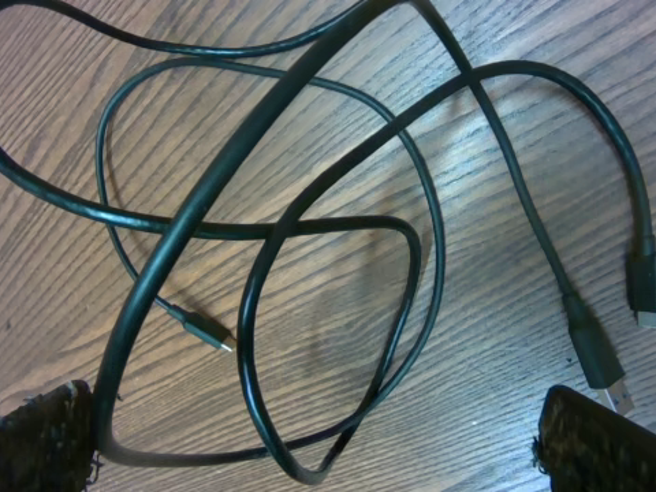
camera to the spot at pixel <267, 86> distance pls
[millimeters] 213 mm
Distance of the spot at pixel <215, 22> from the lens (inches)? 8.5 in
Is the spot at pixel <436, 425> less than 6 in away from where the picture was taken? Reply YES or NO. NO
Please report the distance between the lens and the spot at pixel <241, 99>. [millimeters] 220 mm
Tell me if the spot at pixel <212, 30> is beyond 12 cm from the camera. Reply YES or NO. YES
